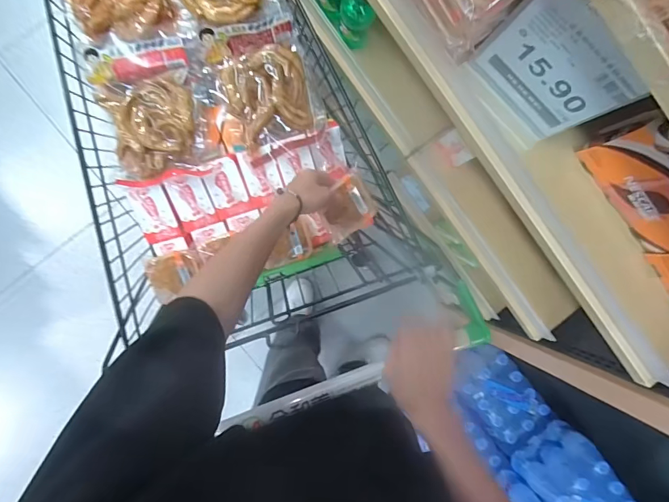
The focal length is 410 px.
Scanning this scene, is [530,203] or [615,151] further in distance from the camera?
[530,203]

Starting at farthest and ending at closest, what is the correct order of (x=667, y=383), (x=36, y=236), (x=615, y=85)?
(x=36, y=236) > (x=667, y=383) > (x=615, y=85)

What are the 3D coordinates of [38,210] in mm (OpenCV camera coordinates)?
(-965, -132, 1347)

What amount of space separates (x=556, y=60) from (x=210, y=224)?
593 millimetres

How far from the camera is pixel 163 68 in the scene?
69.6 centimetres

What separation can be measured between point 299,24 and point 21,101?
1.113m

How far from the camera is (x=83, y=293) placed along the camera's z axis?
141.9 cm

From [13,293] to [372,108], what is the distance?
1323 mm

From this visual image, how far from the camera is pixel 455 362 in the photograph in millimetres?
1234

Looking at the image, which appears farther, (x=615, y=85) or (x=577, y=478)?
(x=577, y=478)

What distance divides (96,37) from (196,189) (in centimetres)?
28.5

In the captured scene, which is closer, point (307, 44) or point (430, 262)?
point (307, 44)

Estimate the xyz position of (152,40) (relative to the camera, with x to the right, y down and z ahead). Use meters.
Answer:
(-0.294, -0.342, 0.670)

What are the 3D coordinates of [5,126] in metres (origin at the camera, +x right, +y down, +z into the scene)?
(-1.033, -0.392, 1.300)

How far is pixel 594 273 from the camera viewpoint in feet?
1.878

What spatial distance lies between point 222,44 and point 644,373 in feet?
2.714

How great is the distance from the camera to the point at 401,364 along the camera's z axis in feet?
1.713

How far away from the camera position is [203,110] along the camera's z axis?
2.406 ft

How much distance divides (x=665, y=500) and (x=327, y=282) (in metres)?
1.368

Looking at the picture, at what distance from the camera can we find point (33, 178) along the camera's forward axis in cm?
133.9

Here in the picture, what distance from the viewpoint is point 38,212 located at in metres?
1.340

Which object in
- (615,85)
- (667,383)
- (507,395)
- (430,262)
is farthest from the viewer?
(507,395)

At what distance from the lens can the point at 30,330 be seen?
1391 mm
